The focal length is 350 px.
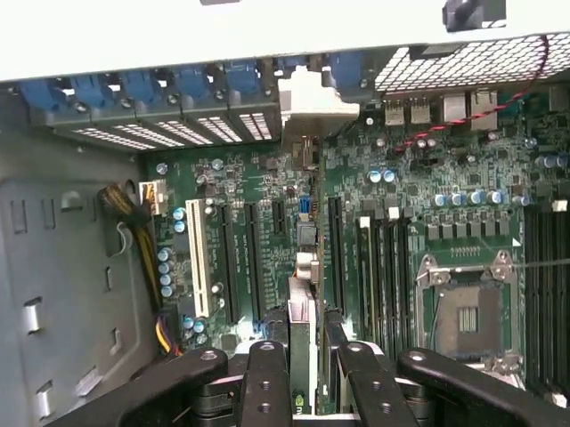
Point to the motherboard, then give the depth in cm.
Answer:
(401, 213), 24.9 cm

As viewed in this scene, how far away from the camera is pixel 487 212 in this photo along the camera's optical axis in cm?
25.6

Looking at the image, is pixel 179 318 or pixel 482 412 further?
pixel 179 318

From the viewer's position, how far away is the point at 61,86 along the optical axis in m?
0.141

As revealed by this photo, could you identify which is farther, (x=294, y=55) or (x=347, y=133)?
(x=347, y=133)

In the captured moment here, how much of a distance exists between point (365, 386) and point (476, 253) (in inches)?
8.46

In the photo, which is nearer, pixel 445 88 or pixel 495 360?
pixel 445 88

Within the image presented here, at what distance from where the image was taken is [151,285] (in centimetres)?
25.9

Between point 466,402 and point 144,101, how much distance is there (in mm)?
150

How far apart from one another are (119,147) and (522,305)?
0.308m

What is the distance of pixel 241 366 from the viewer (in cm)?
10.3

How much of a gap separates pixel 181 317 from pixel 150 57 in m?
0.206

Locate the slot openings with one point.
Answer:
[177, 129]

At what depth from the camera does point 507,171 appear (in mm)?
255

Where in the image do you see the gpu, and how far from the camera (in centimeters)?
(301, 329), 12.9 centimeters

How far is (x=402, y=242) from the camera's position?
25.8 cm

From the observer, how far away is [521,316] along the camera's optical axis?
0.263 m

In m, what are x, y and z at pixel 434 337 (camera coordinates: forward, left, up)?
(0.263, -0.113, -0.091)

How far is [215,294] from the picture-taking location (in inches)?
10.42

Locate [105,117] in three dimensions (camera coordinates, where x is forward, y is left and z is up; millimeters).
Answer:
(151, 77, 43)
